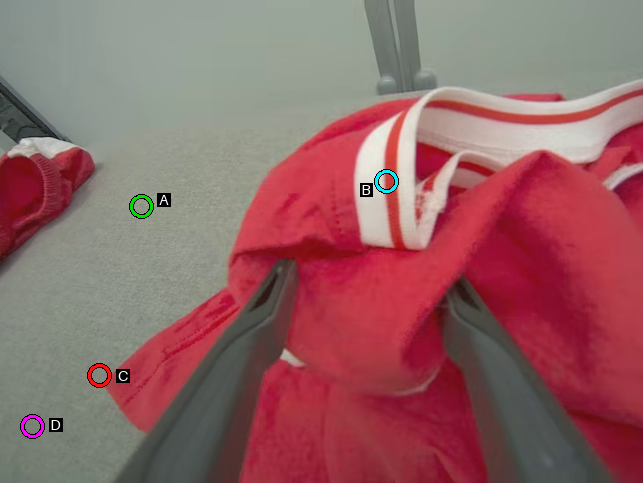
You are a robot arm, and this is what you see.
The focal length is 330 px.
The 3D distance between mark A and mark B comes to 31.2cm.
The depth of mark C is 23.1cm.
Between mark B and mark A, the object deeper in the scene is mark A.
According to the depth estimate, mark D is 23.0cm from the camera.
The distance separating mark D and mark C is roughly 5.9cm.
